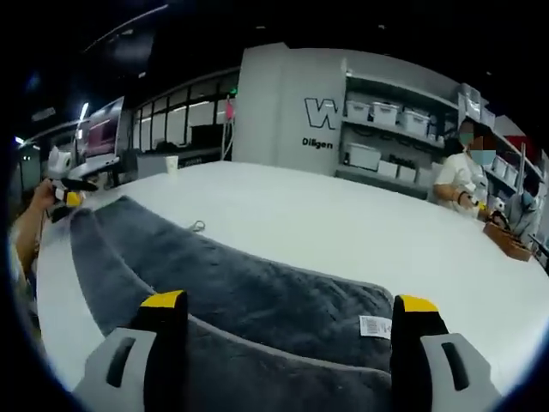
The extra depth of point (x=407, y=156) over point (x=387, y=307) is 1.9 meters.
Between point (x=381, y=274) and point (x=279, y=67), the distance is 3.0 meters.
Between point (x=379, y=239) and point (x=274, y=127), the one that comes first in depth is point (x=379, y=239).
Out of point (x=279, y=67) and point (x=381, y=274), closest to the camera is point (x=381, y=274).
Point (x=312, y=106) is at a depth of 2.3 meters.
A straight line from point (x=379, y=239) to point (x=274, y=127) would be 2.5 meters long.
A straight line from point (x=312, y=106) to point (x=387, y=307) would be 2.7 meters long.
